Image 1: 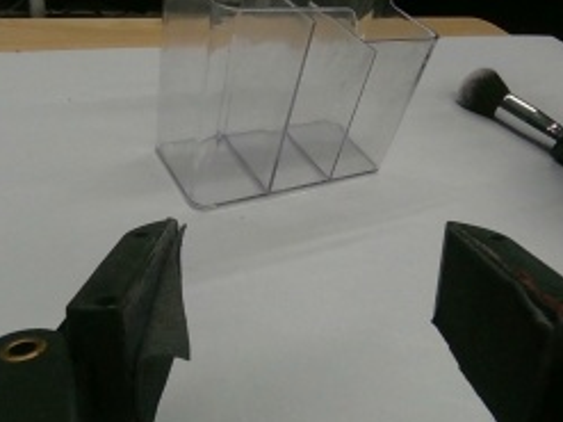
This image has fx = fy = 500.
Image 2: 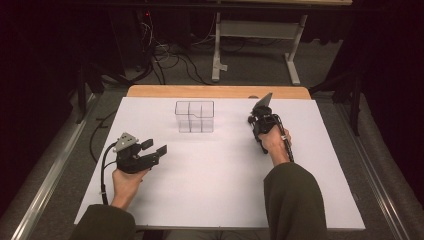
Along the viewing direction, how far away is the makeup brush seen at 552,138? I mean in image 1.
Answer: 37.9 centimetres
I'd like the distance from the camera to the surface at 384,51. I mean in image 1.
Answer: 23.8 centimetres
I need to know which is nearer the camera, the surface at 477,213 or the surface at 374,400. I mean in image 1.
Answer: The surface at 374,400
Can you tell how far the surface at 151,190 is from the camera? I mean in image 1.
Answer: 25.0 centimetres
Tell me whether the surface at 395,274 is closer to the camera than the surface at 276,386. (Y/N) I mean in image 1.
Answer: N
